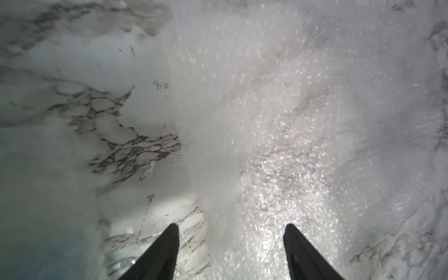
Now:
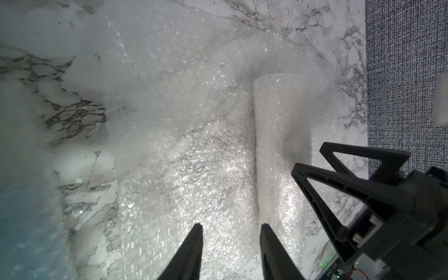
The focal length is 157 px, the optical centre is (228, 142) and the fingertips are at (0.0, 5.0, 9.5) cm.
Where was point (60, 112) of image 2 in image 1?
[115, 151]
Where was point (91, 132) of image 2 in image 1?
[145, 172]
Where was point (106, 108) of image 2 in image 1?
[162, 144]
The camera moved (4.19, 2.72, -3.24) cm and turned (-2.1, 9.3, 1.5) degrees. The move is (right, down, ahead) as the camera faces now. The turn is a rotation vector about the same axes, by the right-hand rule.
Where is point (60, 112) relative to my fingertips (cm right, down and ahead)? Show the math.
Same point in image 1: (115, 151)
Lens distortion: small
Corrected for the turn = (115, 151) rotated by (2.1, -9.3, -1.5) degrees = (71, 150)
Disparity in y = 150 - 112 = 38 px
Pixels from centre = 150 - 142 = 8 px
Depth = (focal length * move down - pixels from centre * move ahead) / disparity = (157 * 2.72 - 8 * (-3.24)) / 38 = (427.04 - (-25.92)) / 38 = 452.96 / 38 = 11.9 cm
Right of the camera = (x - centre x) * depth / focal length = (60 - 228) * 11.9 / 157 = -12.7 cm
Down from the camera = (y - centre y) * depth / focal length = (112 - 142) * 11.9 / 157 = -2.3 cm
Offset = (right, down, depth) - fingertips = (-12.7, -2.3, 11.9) - (0.0, 5.0, 9.5) = (-12.7, -7.3, 2.4) cm
If I closed now, would that point be between the fingertips? no
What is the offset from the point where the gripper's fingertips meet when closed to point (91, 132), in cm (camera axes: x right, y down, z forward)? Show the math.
Same point in image 1: (145, 172)
Lens distortion: small
Corrected for the turn = (145, 172) rotated by (2.1, -9.3, -1.5) degrees = (111, 172)
Disparity in y = 172 - 132 = 40 px
Pixels from centre = 172 - 142 = 30 px
Depth = (focal length * move down - pixels from centre * move ahead) / disparity = (157 * 2.72 - 30 * (-3.24)) / 40 = (427.04 - (-97.2)) / 40 = 524.24 / 40 = 13.1 cm
Right of the camera = (x - centre x) * depth / focal length = (91 - 228) * 13.1 / 157 = -11.4 cm
Down from the camera = (y - centre y) * depth / focal length = (132 - 142) * 13.1 / 157 = -0.8 cm
Offset = (right, down, depth) - fingertips = (-11.4, -0.8, 13.1) - (0.0, 5.0, 9.5) = (-11.4, -5.8, 3.6) cm
If I closed now, would that point be between the fingertips? no
